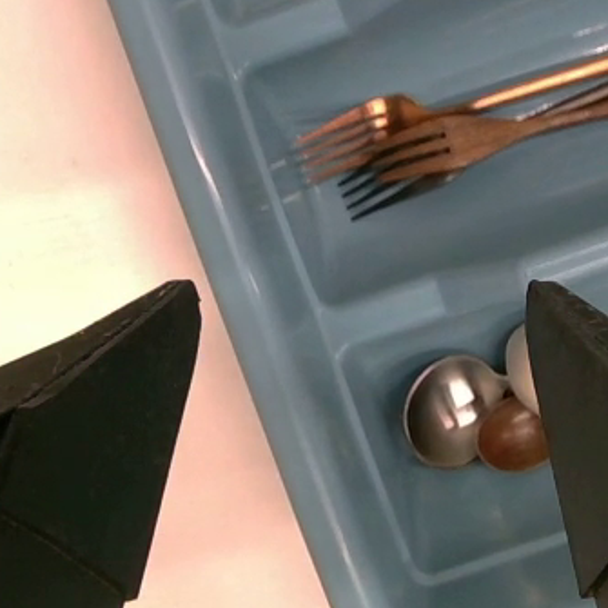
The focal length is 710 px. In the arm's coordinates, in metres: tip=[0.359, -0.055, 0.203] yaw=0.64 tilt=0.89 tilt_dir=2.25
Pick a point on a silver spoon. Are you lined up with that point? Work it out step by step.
Silver spoon: at (458, 389)
Where the gripper would land if lowered straight down: (389, 253)
Offset right in the image: about 0.031 m
Offset up in the image: about -0.060 m
Image right, in the arm's axes = (cos(yaw), sin(yaw)) = (cos(0.64), sin(0.64)) = (0.802, 0.597)
Image up, in the arm's axes = (-sin(yaw), cos(yaw)) = (-0.597, 0.802)
Move = offset right * image right + offset up * image up = 0.031 * (0.802, 0.597) + (-0.060) * (-0.597, 0.802) = (0.061, -0.030) m
Goal = tip + move = (0.359, -0.055) + (0.061, -0.030) = (0.420, -0.085) m
Distance to move = sqrt(0.061^2 + (-0.030)^2) = 0.068 m
Lined up (within 0.02 m)? 0.068 >= 0.02, so no
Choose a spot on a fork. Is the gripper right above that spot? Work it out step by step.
Fork: at (336, 146)
Where the gripper would land if lowered straight down: (389, 253)
Offset right in the image: about -0.024 m
Offset up in the image: about 0.049 m
Image right, in the arm's axes = (cos(yaw), sin(yaw)) = (cos(0.64), sin(0.64)) = (0.802, 0.597)
Image up, in the arm's axes = (-sin(yaw), cos(yaw)) = (-0.597, 0.802)
Move = offset right * image right + offset up * image up = -0.024 * (0.802, 0.597) + 0.049 * (-0.597, 0.802) = (-0.049, 0.025) m
Goal = tip + move = (0.359, -0.055) + (-0.049, 0.025) = (0.310, -0.030) m
Distance to move = sqrt((-0.049)^2 + 0.025^2) = 0.055 m
Lined up (within 0.02 m)? 0.055 >= 0.02, so no
